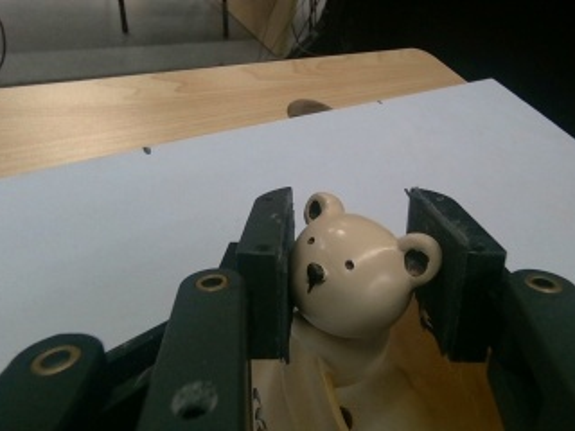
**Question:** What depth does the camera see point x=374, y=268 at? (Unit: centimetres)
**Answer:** 7.4cm

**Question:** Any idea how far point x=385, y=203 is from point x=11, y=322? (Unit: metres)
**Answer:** 0.198m

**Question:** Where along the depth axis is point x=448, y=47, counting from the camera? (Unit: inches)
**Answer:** 40.3in

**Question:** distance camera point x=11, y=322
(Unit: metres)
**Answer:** 0.152m

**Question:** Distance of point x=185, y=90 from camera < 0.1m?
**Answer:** No

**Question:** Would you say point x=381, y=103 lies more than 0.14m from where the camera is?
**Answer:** Yes

